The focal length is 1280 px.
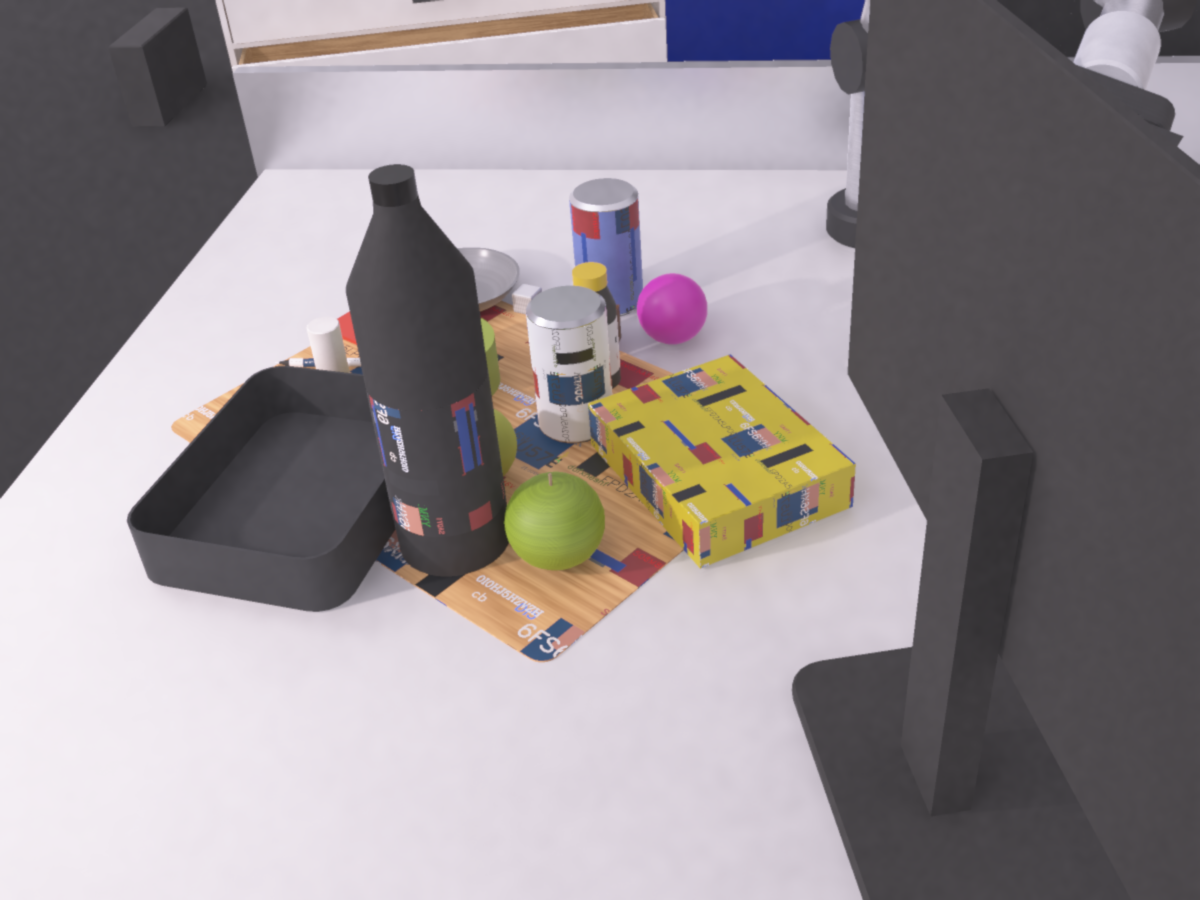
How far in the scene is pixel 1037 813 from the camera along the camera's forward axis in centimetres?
76.5

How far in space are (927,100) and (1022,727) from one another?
0.398 m

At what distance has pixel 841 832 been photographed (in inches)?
30.19

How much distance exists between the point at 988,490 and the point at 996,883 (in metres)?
0.256

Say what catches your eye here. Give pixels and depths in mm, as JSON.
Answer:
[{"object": "bin", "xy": [272, 496], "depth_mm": 1067}, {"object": "box", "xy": [720, 459], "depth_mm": 1000}]

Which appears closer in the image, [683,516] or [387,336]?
[387,336]

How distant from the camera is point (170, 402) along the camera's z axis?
1199 millimetres

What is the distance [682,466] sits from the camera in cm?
99.6

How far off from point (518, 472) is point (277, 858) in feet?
1.288

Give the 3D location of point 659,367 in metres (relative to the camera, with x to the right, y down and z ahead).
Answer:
(0.055, -0.076, 1.189)

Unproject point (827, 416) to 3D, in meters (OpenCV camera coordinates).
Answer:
(0.197, -0.029, 1.114)

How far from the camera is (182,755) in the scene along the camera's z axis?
2.812 ft

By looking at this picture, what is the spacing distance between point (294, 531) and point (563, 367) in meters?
0.254

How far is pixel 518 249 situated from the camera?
1.394m

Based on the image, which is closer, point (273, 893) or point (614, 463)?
point (273, 893)

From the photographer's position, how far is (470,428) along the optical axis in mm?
910

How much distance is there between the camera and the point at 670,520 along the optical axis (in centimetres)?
98.9

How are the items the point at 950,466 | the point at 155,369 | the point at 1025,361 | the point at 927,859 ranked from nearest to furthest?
the point at 1025,361 < the point at 950,466 < the point at 927,859 < the point at 155,369
